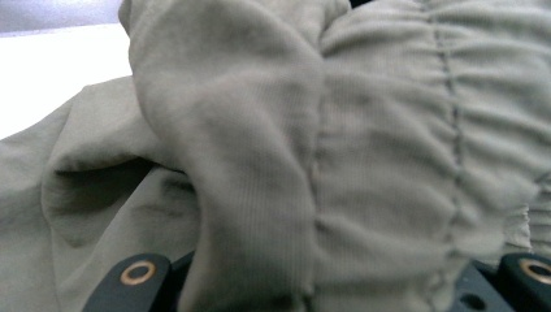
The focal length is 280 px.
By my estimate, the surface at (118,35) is 316mm from the camera.
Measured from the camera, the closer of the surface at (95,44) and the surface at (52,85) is the surface at (52,85).
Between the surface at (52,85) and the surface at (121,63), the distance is 66mm.
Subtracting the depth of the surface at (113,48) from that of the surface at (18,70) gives -61mm.
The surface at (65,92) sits 225mm from the camera.
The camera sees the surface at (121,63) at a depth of 276mm.
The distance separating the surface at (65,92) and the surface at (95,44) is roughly 95mm.
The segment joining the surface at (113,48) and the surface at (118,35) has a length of 33mm.
